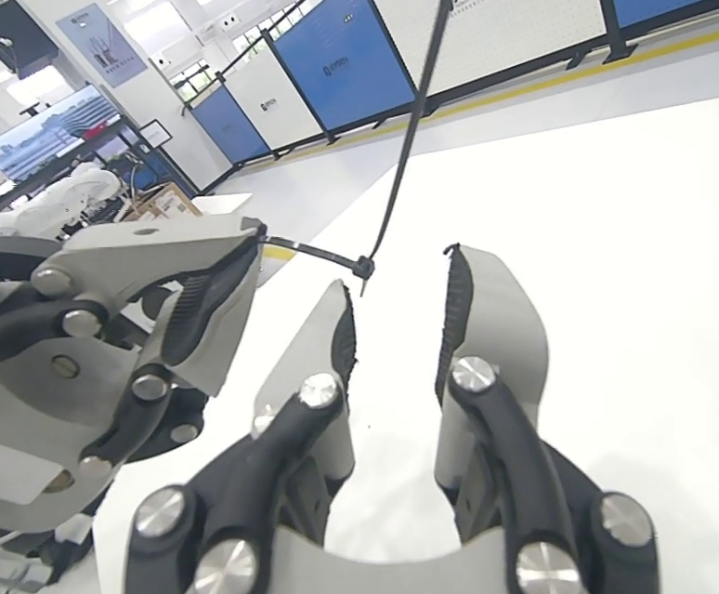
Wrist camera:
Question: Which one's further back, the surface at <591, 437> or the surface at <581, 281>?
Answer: the surface at <581, 281>

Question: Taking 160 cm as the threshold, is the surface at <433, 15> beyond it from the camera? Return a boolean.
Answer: true

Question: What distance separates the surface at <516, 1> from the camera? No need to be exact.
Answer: 207 cm

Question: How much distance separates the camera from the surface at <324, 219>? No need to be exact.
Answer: 252 cm

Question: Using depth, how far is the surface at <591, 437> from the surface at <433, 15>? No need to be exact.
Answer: 284 cm

